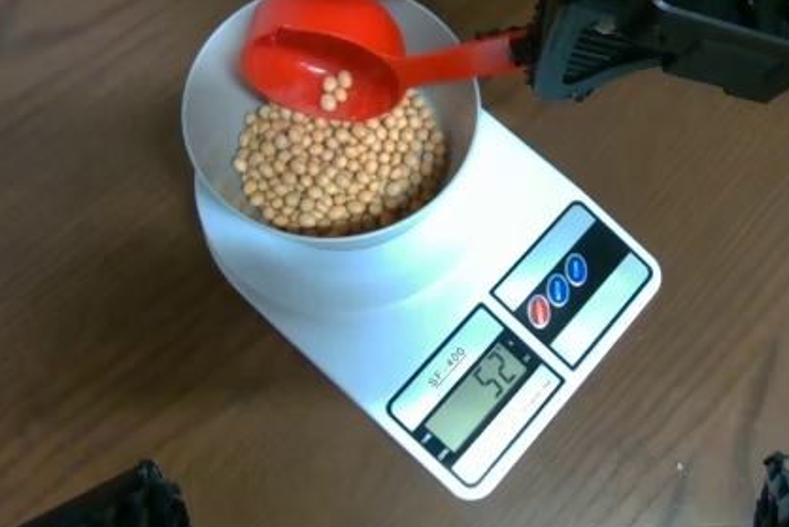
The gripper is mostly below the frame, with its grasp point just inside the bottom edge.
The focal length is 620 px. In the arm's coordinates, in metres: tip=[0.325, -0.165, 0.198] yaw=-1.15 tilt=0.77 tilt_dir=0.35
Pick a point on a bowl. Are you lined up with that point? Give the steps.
Bowl: pixel (335, 172)
Spot straight below the gripper: (439, 491)
Gap right in the picture ≈ -0.051 m
Gap up in the picture ≈ 0.136 m
Picture right, in the arm's axes = (cos(yaw), sin(yaw)) = (cos(-1.15), sin(-1.15)) = (0.408, -0.913)
Picture up, in the arm's axes = (-sin(yaw), cos(yaw)) = (0.913, 0.408)
Move = gap right × picture right + gap up × picture up = -0.051 × (0.408, -0.913) + 0.136 × (0.913, 0.408) = (0.103, 0.102) m
New position = tip + move = (0.325, -0.165) + (0.103, 0.102) = (0.428, -0.063) m
Distance to move = √(0.103² + 0.102²) = 0.145 m
Lined up (within 0.02 m)? 0.145 ≥ 0.02, so no
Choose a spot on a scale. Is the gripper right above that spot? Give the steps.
Scale: pixel (512, 187)
Spot straight below the gripper: (439, 491)
Gap right in the picture ≈ 0.033 m
Gap up in the picture ≈ 0.146 m
Picture right, in the arm's axes = (cos(yaw), sin(yaw)) = (cos(-1.15), sin(-1.15)) = (0.408, -0.913)
Picture up, in the arm's axes = (-sin(yaw), cos(yaw)) = (0.913, 0.408)
Move = gap right × picture right + gap up × picture up = 0.033 × (0.408, -0.913) + 0.146 × (0.913, 0.408) = (0.147, 0.029) m
New position = tip + move = (0.325, -0.165) + (0.147, 0.029) = (0.472, -0.136) m
Distance to move = √(0.147² + 0.029²) = 0.150 m
Lined up (within 0.02 m)? 0.150 ≥ 0.02, so no
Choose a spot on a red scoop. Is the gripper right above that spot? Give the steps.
Red scoop: pixel (325, 44)
Spot straight below the gripper: (439, 491)
Gap right in the picture ≈ -0.050 m
Gap up in the picture ≈ 0.166 m
Picture right, in the arm's axes = (cos(yaw), sin(yaw)) = (cos(-1.15), sin(-1.15)) = (0.408, -0.913)
Picture up, in the arm's axes = (-sin(yaw), cos(yaw)) = (0.913, 0.408)
Move = gap right × picture right + gap up × picture up = -0.050 × (0.408, -0.913) + 0.166 × (0.913, 0.408) = (0.131, 0.113) m
New position = tip + move = (0.325, -0.165) + (0.131, 0.113) = (0.456, -0.052) m
Distance to move = √(0.131² + 0.113²) = 0.173 m
Lined up (within 0.02 m)? 0.173 ≥ 0.02, so no
